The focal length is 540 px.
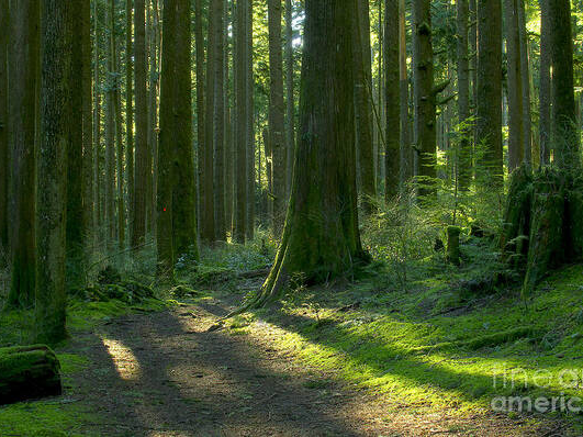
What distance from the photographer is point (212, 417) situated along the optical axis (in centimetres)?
451

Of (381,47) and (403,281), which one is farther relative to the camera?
(381,47)

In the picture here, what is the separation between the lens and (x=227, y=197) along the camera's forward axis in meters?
34.7

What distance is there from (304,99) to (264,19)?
29.2m

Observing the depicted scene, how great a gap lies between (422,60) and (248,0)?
17010 millimetres

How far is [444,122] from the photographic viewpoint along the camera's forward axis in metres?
45.0

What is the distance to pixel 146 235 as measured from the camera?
70.4 ft

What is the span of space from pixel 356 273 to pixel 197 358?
2993 mm

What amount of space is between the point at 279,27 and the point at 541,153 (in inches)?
466

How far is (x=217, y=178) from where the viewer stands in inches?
899

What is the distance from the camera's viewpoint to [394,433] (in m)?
3.60

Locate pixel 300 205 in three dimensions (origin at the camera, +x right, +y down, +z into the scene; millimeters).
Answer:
(146, -209, 8866)

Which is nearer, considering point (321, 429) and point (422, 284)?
point (321, 429)

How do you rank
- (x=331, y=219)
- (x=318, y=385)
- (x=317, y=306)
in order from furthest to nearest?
(x=331, y=219), (x=317, y=306), (x=318, y=385)

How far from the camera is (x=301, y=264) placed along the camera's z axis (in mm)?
8585

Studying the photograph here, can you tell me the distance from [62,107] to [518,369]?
5.83 meters

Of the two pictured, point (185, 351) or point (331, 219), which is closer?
point (185, 351)

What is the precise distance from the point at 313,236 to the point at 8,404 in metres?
5.11

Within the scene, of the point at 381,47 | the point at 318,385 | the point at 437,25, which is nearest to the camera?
the point at 318,385

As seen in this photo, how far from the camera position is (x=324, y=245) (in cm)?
865

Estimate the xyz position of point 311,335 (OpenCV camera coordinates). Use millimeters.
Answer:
(254, 1502, 6889)

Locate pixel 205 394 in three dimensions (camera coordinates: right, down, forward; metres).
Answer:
(-0.84, 1.73, 5.29)

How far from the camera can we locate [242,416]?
450cm
